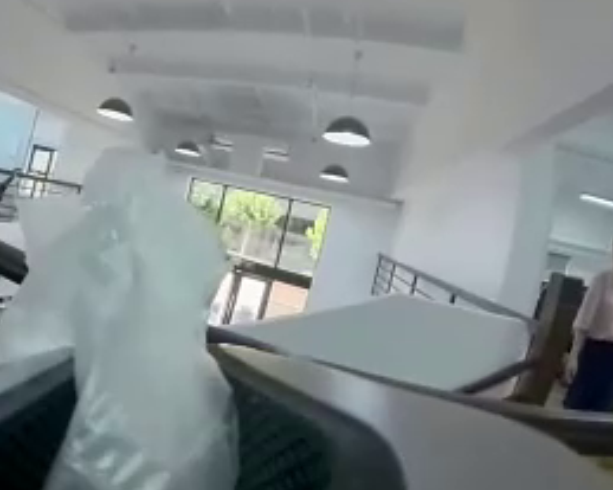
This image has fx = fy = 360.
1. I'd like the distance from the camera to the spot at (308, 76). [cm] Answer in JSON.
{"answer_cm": 495.8}
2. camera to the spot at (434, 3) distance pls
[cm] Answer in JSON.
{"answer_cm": 331.9}
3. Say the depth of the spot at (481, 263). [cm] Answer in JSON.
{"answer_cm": 340.4}
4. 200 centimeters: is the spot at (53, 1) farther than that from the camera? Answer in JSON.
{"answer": true}
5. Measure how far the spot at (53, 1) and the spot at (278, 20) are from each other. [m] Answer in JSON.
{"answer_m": 3.125}
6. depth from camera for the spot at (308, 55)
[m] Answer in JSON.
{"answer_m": 4.288}
